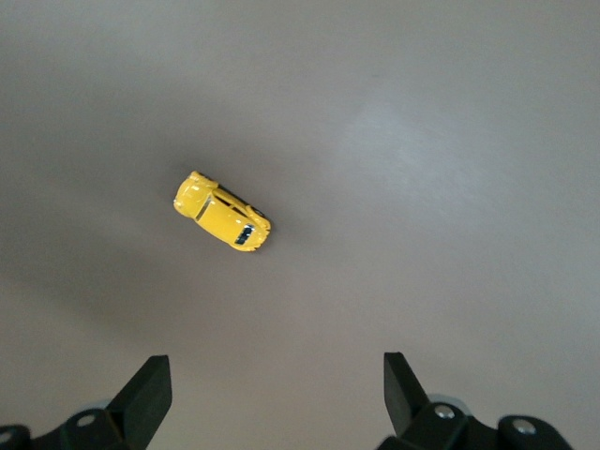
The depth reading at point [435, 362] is 42.7 cm.
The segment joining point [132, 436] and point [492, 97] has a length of 39.8 cm.
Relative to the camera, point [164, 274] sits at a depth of 42.0 cm.
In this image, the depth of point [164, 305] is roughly 42.9 cm.
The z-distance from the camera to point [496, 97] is 36.0 cm.
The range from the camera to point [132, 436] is 11.6 cm.
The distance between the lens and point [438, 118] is 36.7 cm.
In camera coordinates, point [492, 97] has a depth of 36.0 cm.
